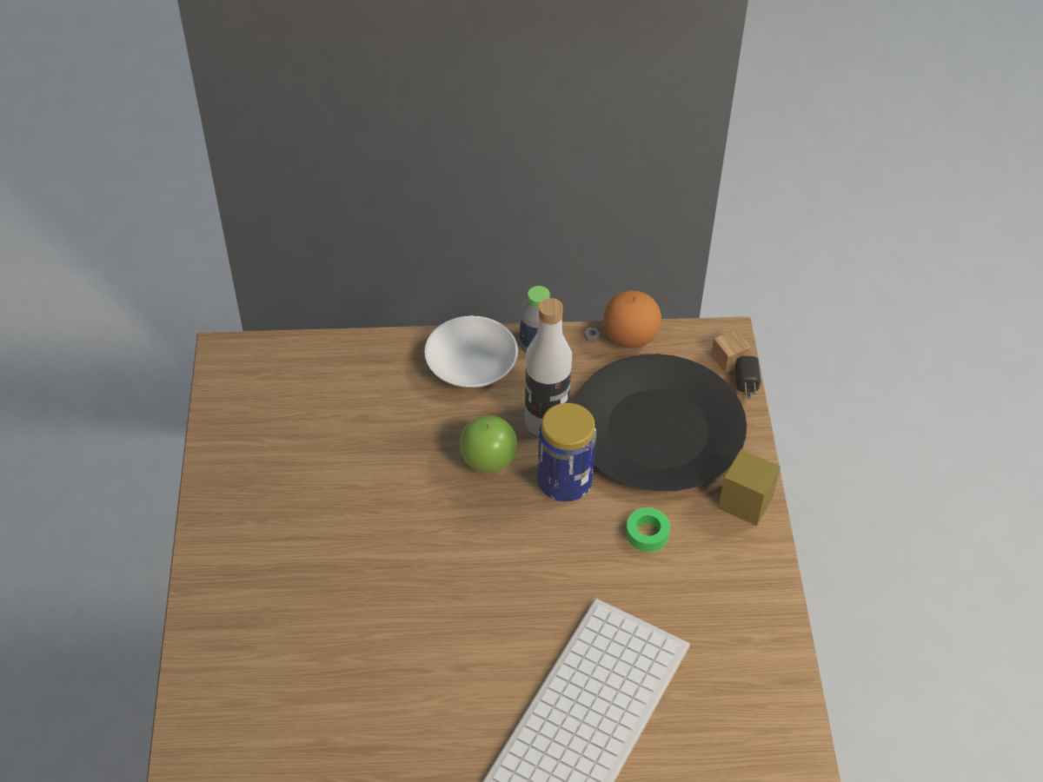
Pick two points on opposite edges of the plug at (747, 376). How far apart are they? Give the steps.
Physical size ≈ 6.2 cm
Endpoints: (746, 355), (750, 399)
Size in pixels = √((750 − 746)² + (399 − 355)²) = 44 px
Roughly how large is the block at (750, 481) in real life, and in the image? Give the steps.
Physical size ≈ 8.5 cm
Endpoints: (735, 516), (761, 458)
Size in pixels = √((761 − 735)² + (516 − 458)²) = 64 px
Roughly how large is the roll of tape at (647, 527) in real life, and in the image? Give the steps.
Physical size ≈ 5.8 cm
Endpoints: (647, 508), (647, 551)
Size in pixels = 551 − 508 = 43 px
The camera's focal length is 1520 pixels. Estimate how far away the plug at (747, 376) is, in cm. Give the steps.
Depth = focal length × physical size ÷ size in pixels = 1520 × 6.2 ÷ 44 = 214.2 cm
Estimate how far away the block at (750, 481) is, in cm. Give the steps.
Depth = focal length × physical size ÷ size in pixels = 1520 × 8.5 ÷ 64 = 201.9 cm
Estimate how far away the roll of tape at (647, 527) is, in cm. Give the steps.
Depth = focal length × physical size ÷ size in pixels = 1520 × 5.8 ÷ 43 = 205.0 cm
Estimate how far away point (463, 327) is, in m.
2.162
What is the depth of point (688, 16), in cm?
222.1
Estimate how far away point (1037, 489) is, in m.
2.904
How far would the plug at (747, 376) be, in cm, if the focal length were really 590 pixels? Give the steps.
Depth = focal length × physical size ÷ size in pixels = 590 × 6.2 ÷ 44 = 83.1 cm
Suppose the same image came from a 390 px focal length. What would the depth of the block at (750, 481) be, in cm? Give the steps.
Depth = focal length × physical size ÷ size in pixels = 390 × 8.5 ÷ 64 = 51.8 cm
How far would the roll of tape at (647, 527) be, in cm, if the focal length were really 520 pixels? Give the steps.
Depth = focal length × physical size ÷ size in pixels = 520 × 5.8 ÷ 43 = 70.1 cm
